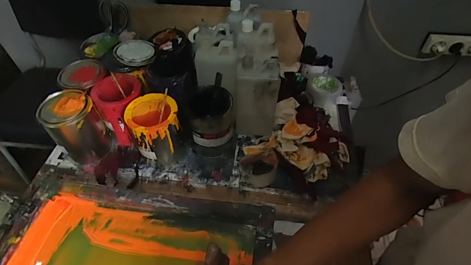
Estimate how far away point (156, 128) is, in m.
0.599
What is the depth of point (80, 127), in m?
0.599
